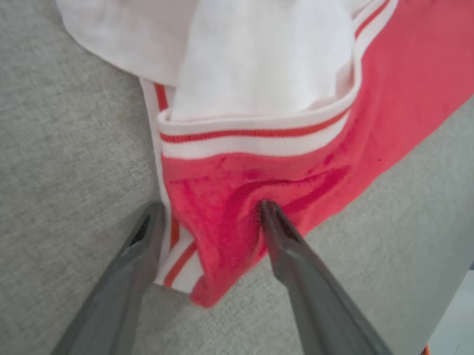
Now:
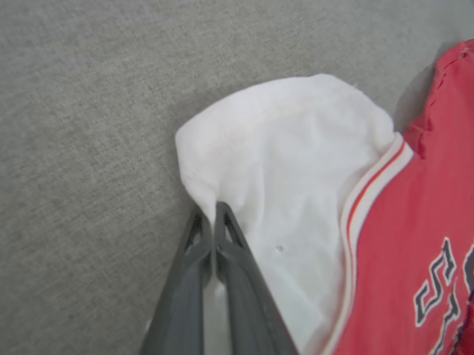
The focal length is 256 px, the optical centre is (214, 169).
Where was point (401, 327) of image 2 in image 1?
[398, 115]
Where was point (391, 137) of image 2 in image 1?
out of view
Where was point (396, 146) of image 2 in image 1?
out of view
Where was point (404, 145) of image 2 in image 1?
out of view
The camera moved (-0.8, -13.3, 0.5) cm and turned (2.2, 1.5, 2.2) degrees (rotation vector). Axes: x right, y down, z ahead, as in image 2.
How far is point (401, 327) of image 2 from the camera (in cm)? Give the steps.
Same point in image 1: (398, 115)
Lens distortion: too large to triangulate
Depth ≈ 15.7 cm
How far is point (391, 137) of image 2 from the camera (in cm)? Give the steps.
Same point in image 1: out of view, so can't triangulate
Depth ≈ 16.7 cm
